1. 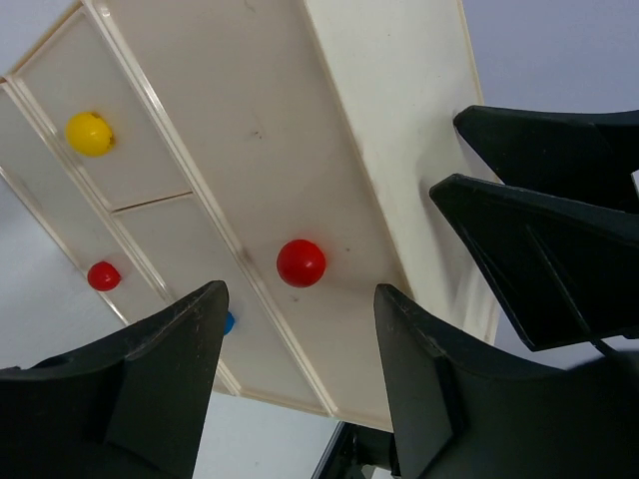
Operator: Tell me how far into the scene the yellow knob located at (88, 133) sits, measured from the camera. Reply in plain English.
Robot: 6.3 inches, roughly.
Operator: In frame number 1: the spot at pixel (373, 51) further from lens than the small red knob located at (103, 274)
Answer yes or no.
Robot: No.
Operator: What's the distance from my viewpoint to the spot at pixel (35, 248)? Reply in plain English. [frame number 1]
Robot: About 9.7 inches from the camera.
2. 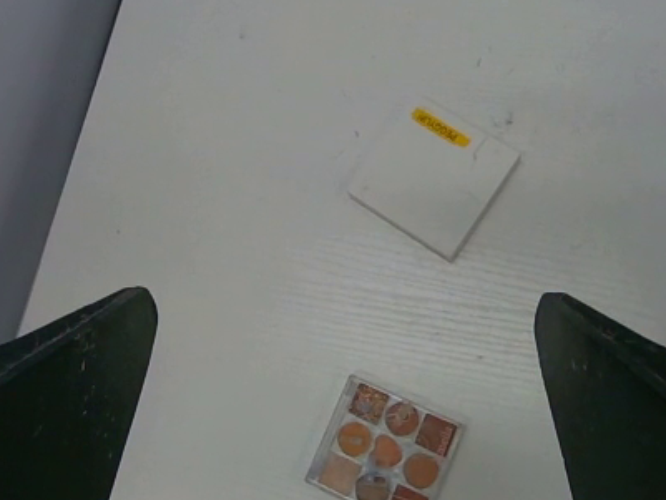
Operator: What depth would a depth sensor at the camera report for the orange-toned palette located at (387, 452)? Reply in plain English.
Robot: Depth: 14.4 inches.
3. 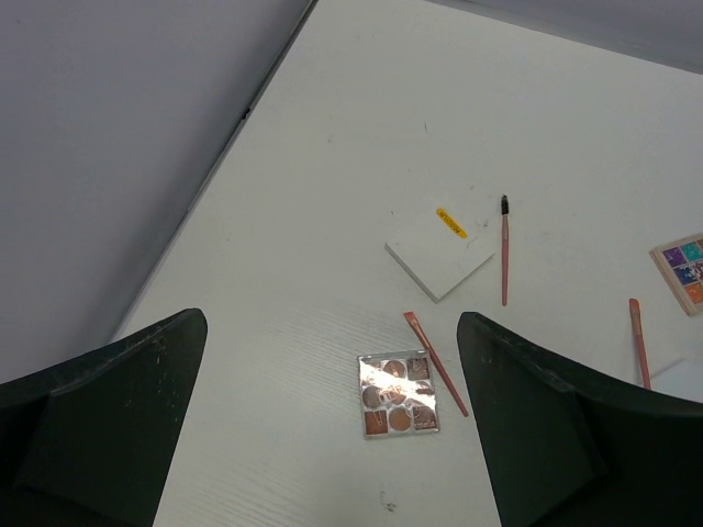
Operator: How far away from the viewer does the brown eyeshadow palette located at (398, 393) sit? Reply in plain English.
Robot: Its depth is about 14.5 inches.
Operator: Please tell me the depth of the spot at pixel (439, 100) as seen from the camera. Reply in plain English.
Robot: It's roughly 19.4 inches from the lens.
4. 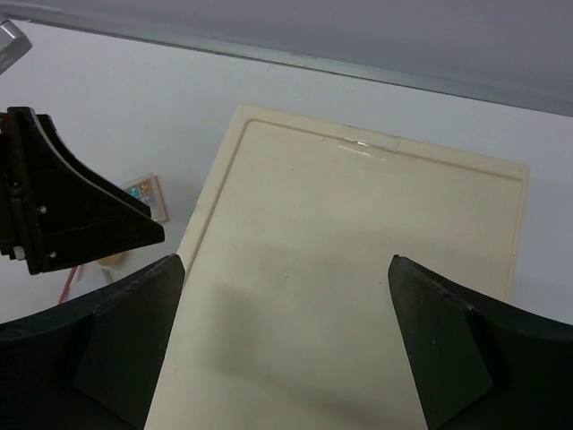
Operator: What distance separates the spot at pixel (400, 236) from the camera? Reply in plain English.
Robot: Maybe 7.3 inches.
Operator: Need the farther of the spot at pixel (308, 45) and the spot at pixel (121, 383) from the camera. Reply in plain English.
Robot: the spot at pixel (308, 45)
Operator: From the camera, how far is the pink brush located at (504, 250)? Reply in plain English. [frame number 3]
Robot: Approximately 16.6 inches.
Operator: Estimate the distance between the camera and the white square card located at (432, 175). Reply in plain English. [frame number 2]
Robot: Maybe 15.3 inches.
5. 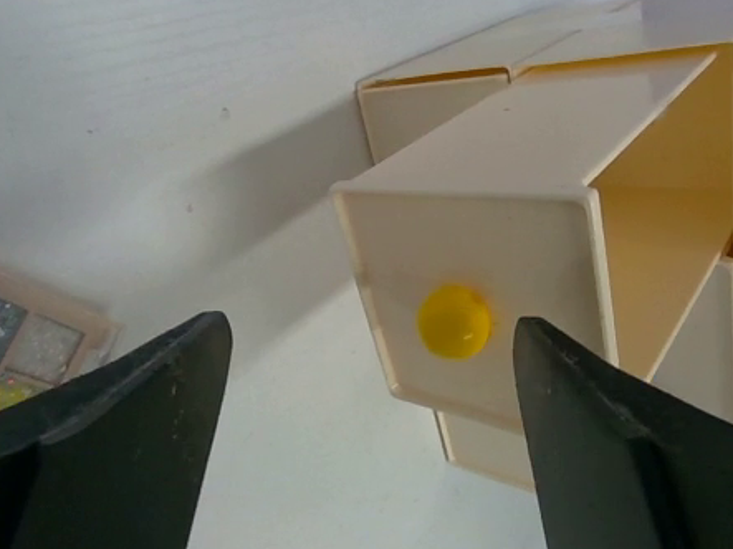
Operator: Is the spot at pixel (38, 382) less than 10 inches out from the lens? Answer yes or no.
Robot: Yes.
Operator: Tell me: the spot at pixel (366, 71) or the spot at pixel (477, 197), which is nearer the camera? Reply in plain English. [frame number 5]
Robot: The spot at pixel (477, 197) is in front.
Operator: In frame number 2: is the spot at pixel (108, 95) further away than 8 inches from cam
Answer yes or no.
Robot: Yes.
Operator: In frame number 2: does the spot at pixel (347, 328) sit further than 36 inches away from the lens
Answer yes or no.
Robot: No.
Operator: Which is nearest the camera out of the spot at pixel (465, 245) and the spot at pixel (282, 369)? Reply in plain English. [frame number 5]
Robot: Looks like the spot at pixel (465, 245).
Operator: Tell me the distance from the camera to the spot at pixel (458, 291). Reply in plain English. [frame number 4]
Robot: Its depth is about 3.9 inches.
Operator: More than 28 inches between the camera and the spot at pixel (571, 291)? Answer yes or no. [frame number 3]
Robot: No.
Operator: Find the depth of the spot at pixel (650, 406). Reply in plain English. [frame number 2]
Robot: Maybe 3.5 inches.
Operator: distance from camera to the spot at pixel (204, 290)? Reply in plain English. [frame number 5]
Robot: 9.6 inches or so.
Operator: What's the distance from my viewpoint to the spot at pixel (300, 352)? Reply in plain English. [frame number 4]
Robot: I'd estimate 6.8 inches.
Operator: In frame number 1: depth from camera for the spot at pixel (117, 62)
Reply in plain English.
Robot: 5.4 inches or so.
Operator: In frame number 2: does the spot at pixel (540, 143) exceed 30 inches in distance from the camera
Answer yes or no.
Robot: No.
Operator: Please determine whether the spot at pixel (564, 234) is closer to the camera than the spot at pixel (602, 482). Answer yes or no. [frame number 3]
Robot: No.
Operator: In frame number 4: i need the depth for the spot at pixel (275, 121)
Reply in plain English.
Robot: About 8.5 inches from the camera.
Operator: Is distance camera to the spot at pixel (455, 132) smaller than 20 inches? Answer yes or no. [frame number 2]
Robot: Yes.
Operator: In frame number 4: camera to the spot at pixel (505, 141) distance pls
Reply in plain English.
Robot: Roughly 17.2 inches from the viewpoint.
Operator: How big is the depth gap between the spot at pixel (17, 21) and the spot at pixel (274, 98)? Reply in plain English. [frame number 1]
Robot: I'd say 5.0 inches.
